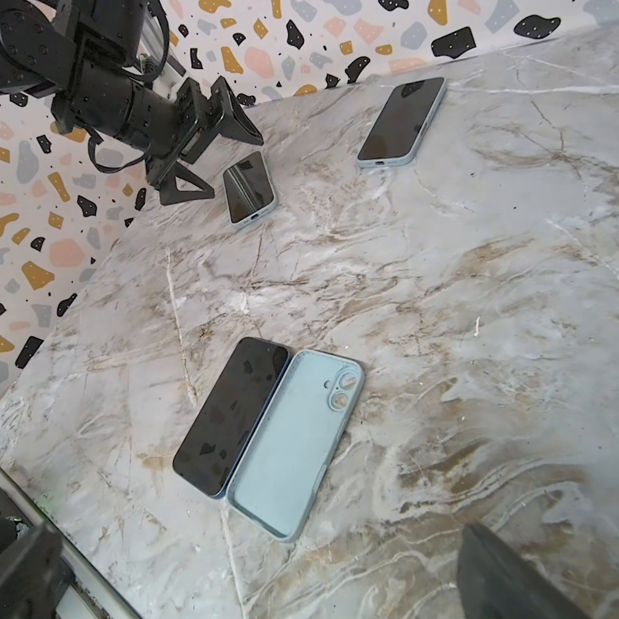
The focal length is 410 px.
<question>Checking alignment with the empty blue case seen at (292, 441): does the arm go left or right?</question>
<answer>right</answer>
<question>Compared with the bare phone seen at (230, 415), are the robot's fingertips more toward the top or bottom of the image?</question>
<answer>bottom</answer>
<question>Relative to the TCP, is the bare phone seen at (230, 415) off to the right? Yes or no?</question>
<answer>no</answer>
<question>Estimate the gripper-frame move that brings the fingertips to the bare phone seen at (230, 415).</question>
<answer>2.3 cm to the left, 17.7 cm down, 25.3 cm forward</answer>
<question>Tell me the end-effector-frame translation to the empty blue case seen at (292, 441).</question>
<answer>3.4 cm to the right, 16.8 cm down, 20.9 cm forward</answer>
